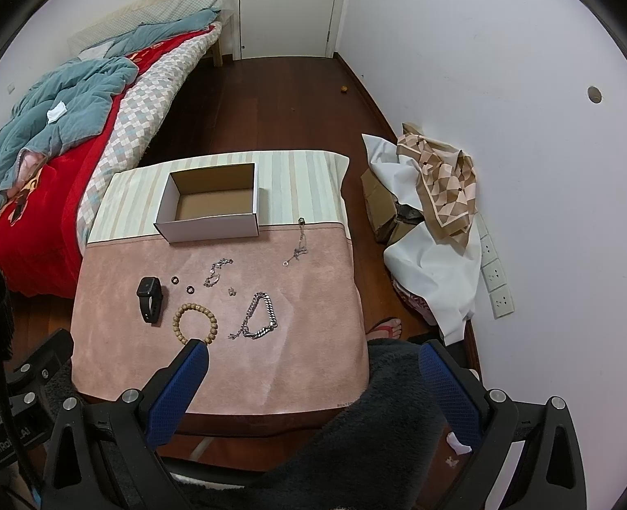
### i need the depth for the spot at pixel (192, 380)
The spot at pixel (192, 380) sits about 0.083 m away.

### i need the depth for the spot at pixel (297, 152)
The spot at pixel (297, 152) sits about 0.564 m away.

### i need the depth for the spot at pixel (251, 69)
The spot at pixel (251, 69) sits about 1.668 m away.

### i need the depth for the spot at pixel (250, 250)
The spot at pixel (250, 250) sits about 0.439 m away.

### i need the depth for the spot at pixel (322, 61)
The spot at pixel (322, 61) sits about 1.861 m away.

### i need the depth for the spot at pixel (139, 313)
The spot at pixel (139, 313) sits about 0.363 m away.

